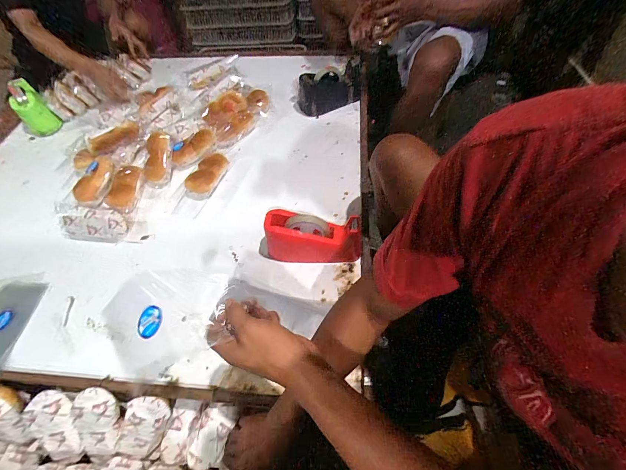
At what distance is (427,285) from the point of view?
0.326 m

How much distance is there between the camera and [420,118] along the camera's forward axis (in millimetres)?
917

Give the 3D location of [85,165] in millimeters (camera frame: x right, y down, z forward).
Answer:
(-662, -201, 847)

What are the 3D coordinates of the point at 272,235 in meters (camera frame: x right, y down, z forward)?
(-0.083, 0.001, 0.600)

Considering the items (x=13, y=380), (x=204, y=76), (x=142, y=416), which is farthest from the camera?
(x=204, y=76)

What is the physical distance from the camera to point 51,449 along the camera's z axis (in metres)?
0.515

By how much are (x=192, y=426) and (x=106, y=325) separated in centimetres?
27.2

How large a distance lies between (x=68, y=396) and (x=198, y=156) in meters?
0.607

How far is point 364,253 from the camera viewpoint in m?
0.650

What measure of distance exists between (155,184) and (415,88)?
0.790 m

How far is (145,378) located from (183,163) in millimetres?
545

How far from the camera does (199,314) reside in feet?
2.018

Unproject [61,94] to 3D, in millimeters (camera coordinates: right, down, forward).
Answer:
(-906, -504, 1049)

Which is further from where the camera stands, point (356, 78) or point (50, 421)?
point (356, 78)

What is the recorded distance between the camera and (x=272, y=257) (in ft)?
2.166

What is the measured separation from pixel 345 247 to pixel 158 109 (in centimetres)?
77.9

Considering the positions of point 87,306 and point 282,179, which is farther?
point 282,179

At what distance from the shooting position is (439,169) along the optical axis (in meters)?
0.291

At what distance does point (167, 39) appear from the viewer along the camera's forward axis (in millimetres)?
1290

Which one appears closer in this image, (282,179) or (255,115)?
(282,179)

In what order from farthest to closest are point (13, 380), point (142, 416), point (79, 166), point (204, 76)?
point (204, 76) > point (79, 166) > point (13, 380) > point (142, 416)

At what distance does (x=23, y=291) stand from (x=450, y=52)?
4.123ft

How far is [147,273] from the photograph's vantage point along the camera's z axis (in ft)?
2.225
